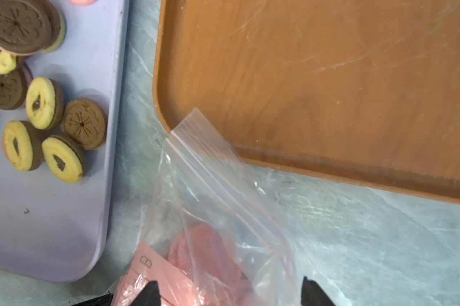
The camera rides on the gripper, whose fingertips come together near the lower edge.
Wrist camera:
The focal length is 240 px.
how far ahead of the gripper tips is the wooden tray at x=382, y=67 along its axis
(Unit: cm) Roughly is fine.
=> 9 cm or so.
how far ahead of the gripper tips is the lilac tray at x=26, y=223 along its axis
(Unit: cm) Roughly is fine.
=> 8 cm or so.
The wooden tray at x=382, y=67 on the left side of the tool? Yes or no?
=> No.
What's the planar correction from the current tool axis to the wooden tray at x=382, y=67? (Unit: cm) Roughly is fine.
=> The alignment correction needed for the wooden tray at x=382, y=67 in gripper coordinates is 9 cm to the right and 7 cm up.
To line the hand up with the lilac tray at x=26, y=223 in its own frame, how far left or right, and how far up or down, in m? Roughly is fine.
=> The in-plane displacement from the gripper axis to the lilac tray at x=26, y=223 amounts to 0.15 m to the left and 0.04 m down.
